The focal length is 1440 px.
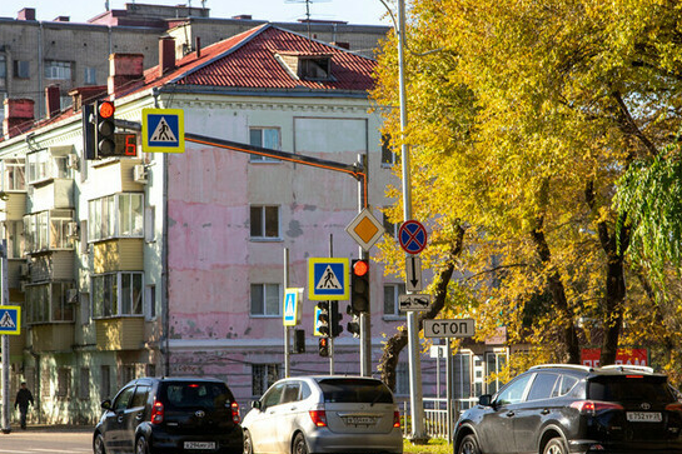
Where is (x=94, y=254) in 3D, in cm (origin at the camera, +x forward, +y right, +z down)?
(6100, -1046, 117)

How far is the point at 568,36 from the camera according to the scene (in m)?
26.1

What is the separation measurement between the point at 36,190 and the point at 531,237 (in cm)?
3884

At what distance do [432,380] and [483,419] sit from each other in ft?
129

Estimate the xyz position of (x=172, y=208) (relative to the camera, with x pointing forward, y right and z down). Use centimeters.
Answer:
(5701, -669, -74)

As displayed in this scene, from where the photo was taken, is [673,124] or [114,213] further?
[114,213]

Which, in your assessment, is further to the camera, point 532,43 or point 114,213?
point 114,213

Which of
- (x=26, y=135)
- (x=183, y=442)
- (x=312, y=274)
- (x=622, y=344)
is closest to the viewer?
(x=183, y=442)

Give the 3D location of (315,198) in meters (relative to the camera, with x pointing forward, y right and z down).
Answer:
(59.26, -1.03, -1.18)

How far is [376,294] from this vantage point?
60.0m

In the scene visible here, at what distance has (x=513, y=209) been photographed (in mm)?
29657

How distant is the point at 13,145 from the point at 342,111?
2013 centimetres

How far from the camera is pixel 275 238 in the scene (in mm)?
58568

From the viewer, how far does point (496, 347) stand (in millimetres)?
66388

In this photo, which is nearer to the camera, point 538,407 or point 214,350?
point 538,407

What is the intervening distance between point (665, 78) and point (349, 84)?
1355 inches

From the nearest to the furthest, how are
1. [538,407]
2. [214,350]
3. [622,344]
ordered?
[538,407] < [622,344] < [214,350]

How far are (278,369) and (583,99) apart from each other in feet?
109

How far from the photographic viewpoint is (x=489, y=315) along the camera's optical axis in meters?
35.8

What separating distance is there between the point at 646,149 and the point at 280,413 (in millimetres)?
8759

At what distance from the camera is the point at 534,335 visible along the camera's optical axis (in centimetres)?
3587

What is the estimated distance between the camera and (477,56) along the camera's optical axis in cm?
2859

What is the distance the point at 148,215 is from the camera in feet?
191
